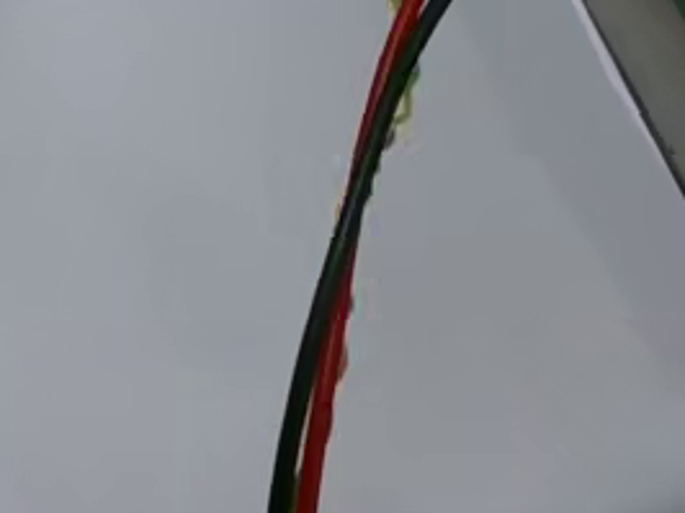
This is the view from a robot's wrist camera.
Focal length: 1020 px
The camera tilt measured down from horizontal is 84°.
